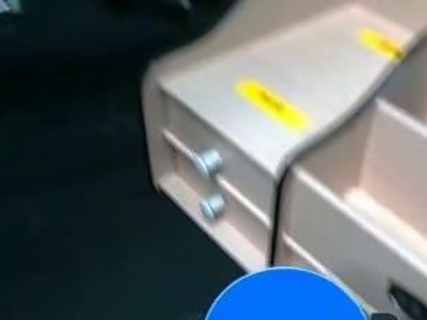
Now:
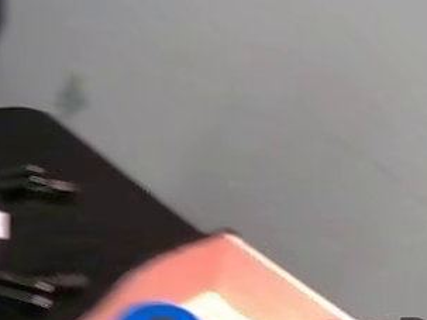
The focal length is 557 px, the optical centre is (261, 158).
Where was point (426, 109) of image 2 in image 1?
out of view
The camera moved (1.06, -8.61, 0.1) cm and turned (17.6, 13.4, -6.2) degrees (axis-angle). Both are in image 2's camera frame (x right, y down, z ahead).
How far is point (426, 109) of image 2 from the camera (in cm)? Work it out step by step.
Same point in image 1: out of view, so can't triangulate
Estimated depth ≈ 47.4 cm
